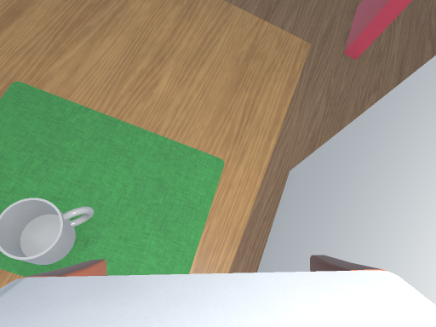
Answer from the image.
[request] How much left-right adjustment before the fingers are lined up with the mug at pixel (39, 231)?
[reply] 10.4 in left
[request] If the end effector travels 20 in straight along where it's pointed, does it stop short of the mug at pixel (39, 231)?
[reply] No
